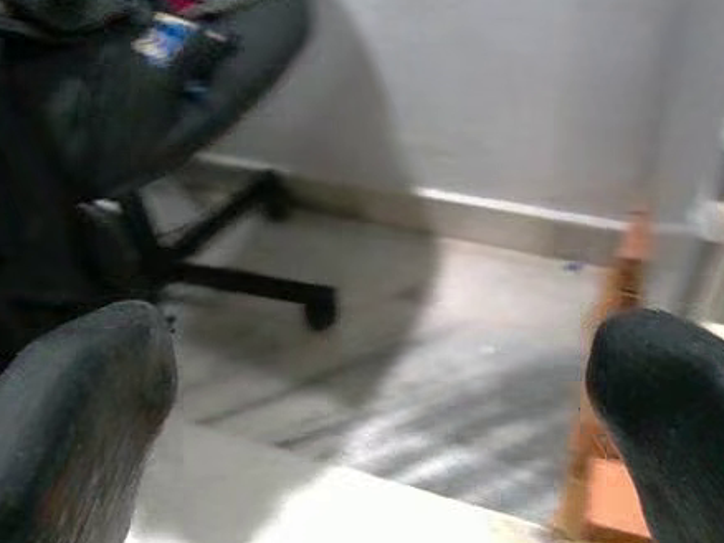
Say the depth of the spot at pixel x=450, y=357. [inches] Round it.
40 inches
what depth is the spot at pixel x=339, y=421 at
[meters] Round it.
0.93 meters
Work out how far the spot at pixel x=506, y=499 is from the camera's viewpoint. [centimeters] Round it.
84 centimeters
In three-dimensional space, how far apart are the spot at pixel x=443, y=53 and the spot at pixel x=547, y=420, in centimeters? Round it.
54 centimeters
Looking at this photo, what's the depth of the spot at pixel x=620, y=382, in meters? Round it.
0.09 meters
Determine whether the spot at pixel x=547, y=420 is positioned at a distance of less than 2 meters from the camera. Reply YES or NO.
YES
